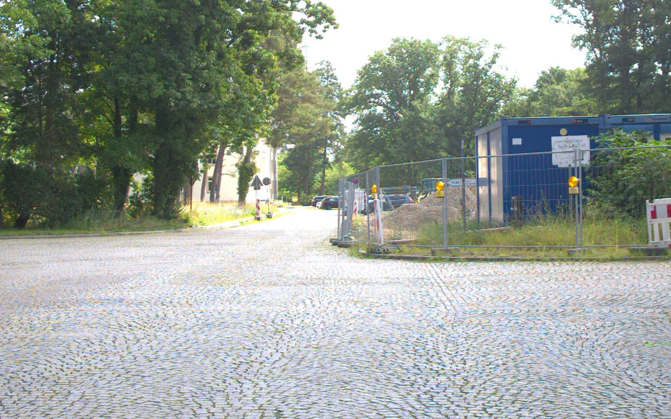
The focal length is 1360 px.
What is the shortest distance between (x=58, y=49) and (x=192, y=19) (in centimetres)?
1037

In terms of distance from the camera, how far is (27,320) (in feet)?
52.2

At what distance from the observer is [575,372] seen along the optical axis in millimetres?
11427

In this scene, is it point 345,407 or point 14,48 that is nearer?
point 345,407

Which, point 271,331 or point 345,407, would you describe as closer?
point 345,407

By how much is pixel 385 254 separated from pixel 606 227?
211 inches

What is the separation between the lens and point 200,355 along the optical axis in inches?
494

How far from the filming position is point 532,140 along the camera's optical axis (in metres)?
32.0

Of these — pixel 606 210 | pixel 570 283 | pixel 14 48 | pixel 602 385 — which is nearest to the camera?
pixel 602 385

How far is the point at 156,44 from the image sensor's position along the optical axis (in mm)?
63494

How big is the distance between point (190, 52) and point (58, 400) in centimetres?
5260

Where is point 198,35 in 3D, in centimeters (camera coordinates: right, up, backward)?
(-624, 788, -6192)

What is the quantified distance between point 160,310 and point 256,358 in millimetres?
5065

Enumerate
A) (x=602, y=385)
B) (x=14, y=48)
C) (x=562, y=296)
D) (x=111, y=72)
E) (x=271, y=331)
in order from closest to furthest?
(x=602, y=385) → (x=271, y=331) → (x=562, y=296) → (x=14, y=48) → (x=111, y=72)

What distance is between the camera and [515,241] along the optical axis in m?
28.9

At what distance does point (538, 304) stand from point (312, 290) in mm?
4051

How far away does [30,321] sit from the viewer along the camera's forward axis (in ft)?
51.5

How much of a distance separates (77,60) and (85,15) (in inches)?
244

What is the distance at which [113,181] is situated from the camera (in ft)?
215

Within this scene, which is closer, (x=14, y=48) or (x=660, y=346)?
(x=660, y=346)

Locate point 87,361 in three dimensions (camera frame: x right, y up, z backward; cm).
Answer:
(-218, -133, -1197)

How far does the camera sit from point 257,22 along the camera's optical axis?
6694 centimetres

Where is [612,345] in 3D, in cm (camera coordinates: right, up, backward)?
(278, -135, -1362)
